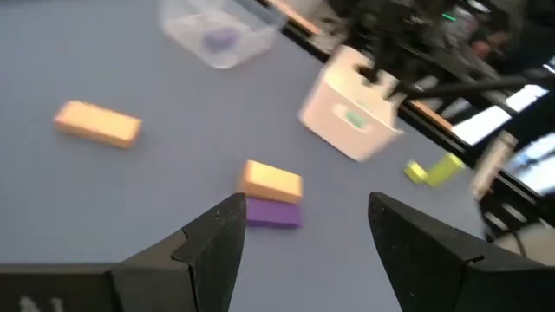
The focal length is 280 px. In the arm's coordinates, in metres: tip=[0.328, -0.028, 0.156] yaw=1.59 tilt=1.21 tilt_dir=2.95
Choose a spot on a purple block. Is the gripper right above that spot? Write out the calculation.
Purple block: pixel (273, 212)
Where the gripper would land: below the picture
Error right in the picture: about 0.055 m
Error up in the picture: about 0.100 m
Picture right, in the arm's axes = (cos(yaw), sin(yaw)) = (cos(1.59), sin(1.59)) = (-0.019, 1.000)
Picture up, in the arm's axes = (-sin(yaw), cos(yaw)) = (-1.000, -0.019)
Move = error right * picture right + error up * picture up = 0.055 * (-0.019, 1.000) + 0.100 * (-1.000, -0.019) = (-0.101, 0.053) m
Target = tip + move = (0.328, -0.028) + (-0.101, 0.053) = (0.227, 0.025) m
Length of the move = sqrt((-0.101)^2 + 0.053^2) = 0.114 m
Lined up (within 0.02 m)? 0.114 >= 0.02, so no
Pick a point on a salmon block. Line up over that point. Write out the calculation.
Salmon block: pixel (272, 181)
Where the gripper would land: below the picture
Error right in the picture: about 0.045 m
Error up in the picture: about 0.125 m
Picture right, in the arm's axes = (cos(yaw), sin(yaw)) = (cos(1.59), sin(1.59)) = (-0.019, 1.000)
Picture up, in the arm's axes = (-sin(yaw), cos(yaw)) = (-1.000, -0.019)
Move = error right * picture right + error up * picture up = 0.045 * (-0.019, 1.000) + 0.125 * (-1.000, -0.019) = (-0.126, 0.043) m
Target = tip + move = (0.328, -0.028) + (-0.126, 0.043) = (0.202, 0.015) m
Length of the move = sqrt((-0.126)^2 + 0.043^2) = 0.133 m
Lined up already (within 0.02 m)? 0.133 >= 0.02, so no
